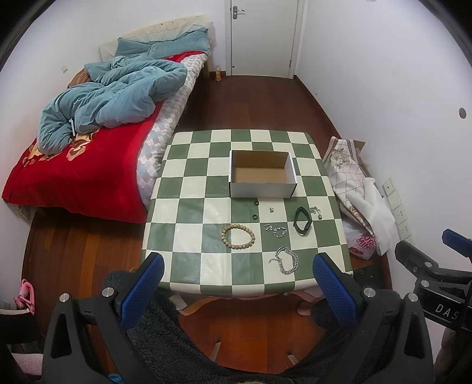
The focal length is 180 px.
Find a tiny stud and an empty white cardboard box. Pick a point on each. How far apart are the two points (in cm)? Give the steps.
Tiny stud: pixel (271, 210), depth ~ 49.4 cm
Empty white cardboard box: pixel (262, 174), depth ~ 56.0 cm
Gap in the image plane ~ 11.0 cm
Depth gap = 56.0 - 49.4 = 6.6 cm
Total distance = sqrt(gap in the image plane**2 + depth gap**2) = sqrt(11.0**2 + 6.6**2) = 12.8 cm
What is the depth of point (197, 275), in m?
0.402
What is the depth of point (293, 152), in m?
0.619
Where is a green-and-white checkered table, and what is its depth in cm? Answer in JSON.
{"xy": [192, 183], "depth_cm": 54.3}
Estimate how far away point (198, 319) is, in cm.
69.4
